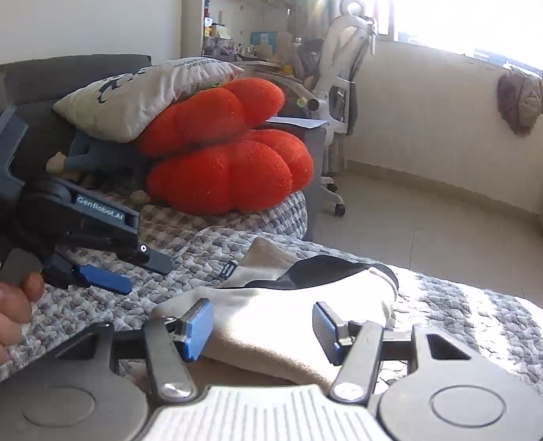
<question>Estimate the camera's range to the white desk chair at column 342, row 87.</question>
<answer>Around 123 cm.</answer>
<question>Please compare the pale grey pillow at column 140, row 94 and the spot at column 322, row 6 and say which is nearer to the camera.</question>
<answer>The pale grey pillow at column 140, row 94.</answer>
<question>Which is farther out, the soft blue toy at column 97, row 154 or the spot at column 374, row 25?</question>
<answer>The spot at column 374, row 25.</answer>
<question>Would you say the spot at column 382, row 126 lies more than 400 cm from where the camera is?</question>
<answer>No.</answer>
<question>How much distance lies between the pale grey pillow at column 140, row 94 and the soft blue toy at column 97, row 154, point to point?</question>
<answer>Around 20 cm.</answer>
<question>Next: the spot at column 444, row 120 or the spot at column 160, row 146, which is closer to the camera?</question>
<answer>The spot at column 160, row 146.</answer>
